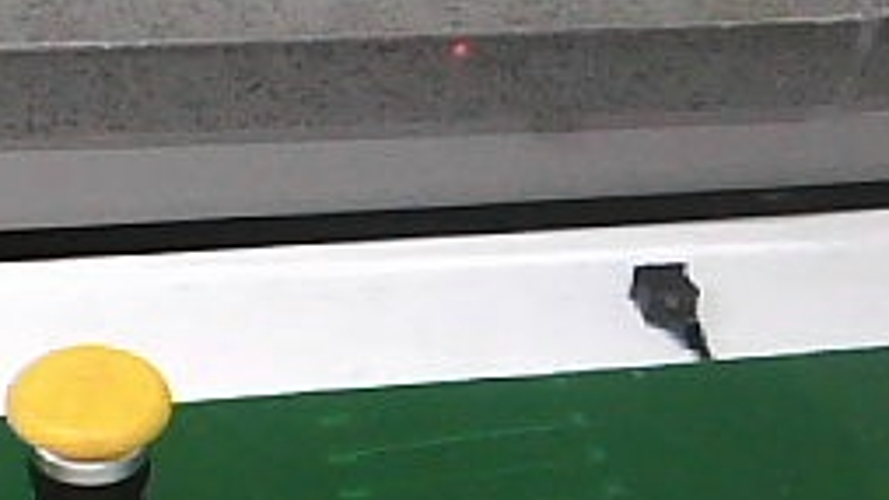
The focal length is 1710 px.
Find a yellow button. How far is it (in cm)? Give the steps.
Location: (89, 400)
Endpoints: (8, 403), (169, 403)
Apparent size = 169 - 8 = 161 px
Real size ~ 3.7 cm
Distance = focal length * real size / apparent size = 1710 * 3.7 / 161 = 39.3 cm
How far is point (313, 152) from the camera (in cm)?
68.0
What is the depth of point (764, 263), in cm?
70.1
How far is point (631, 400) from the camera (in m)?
0.513
